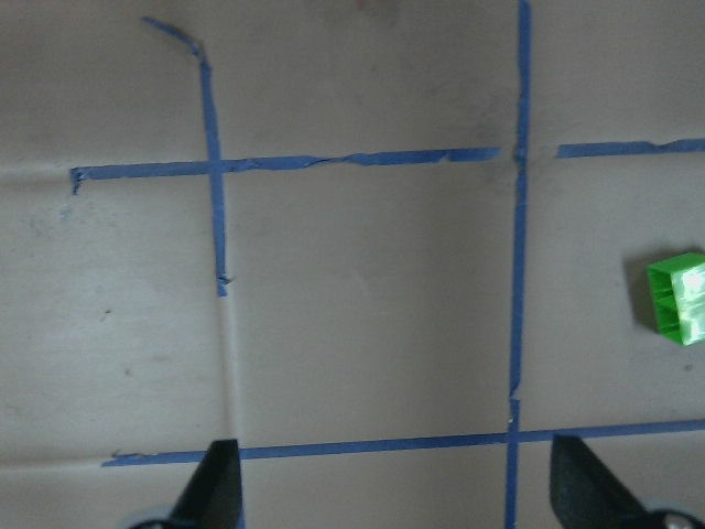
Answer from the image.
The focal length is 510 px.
- To get the tool pointing straight at the green block, which way do I go and by how much? Measure in inches. Roughly is fine.
- right by 9 in, up by 1 in
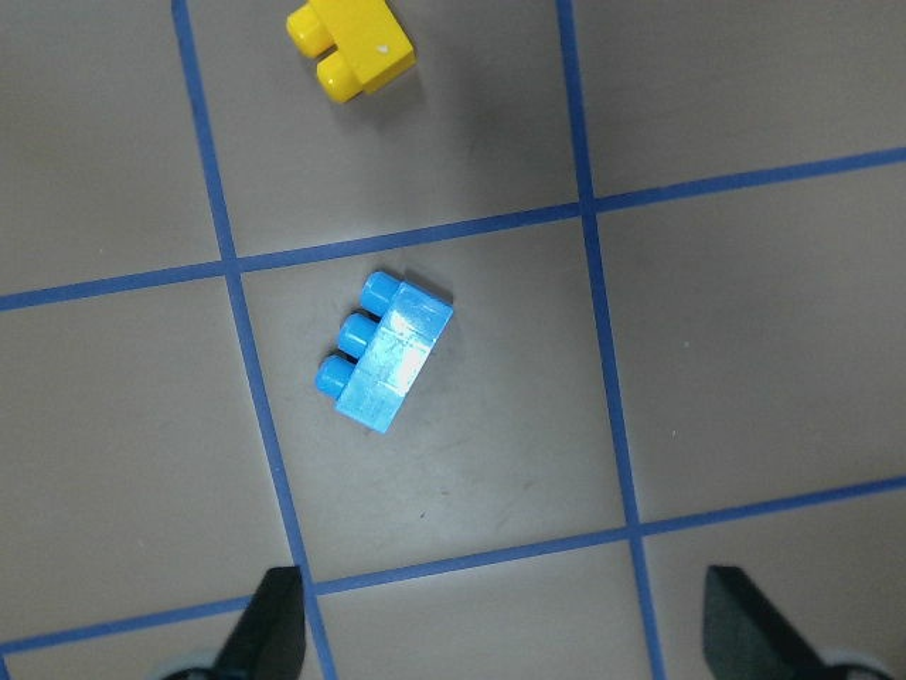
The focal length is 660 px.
- To get the tool pointing straight at the yellow block, which way do I go and by how much? Measure in inches. Roughly is fine.
- left by 2 in, up by 8 in
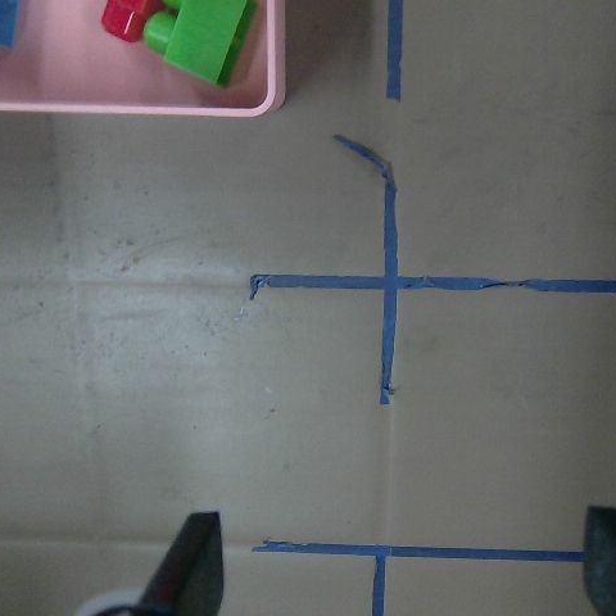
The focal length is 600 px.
- To get the tool pointing straight at the green block, which way do I go and by how much? Measure in inches. Roughly is fine.
- left by 4 in, up by 8 in
